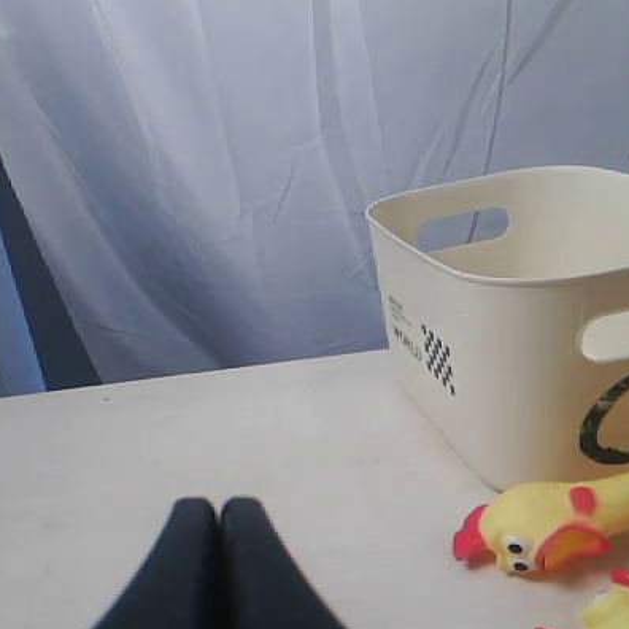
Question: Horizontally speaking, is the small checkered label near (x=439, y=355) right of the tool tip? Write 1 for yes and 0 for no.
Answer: 1

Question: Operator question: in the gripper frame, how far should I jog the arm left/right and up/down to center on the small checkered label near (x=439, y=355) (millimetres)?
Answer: right by 137, then down by 102

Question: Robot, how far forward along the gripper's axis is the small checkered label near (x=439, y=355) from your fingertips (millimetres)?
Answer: 346

